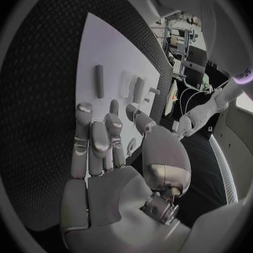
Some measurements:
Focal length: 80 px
Seen from the camera, the rod @ <98, 81> lies at a depth of 120 mm.
In this image, the depth of the spot at pixel <135, 50> is roughly 166 mm.
The z-distance from the camera to the spot at pixel <170, 73> is 490 mm.
The scene depth at the spot at pixel <133, 54> is 167 mm.
Going straight from the spot at pixel <133, 54> to the rod @ <98, 81> covers 122 mm.
The distance from the camera to the spot at pixel <124, 59> is 155 mm.
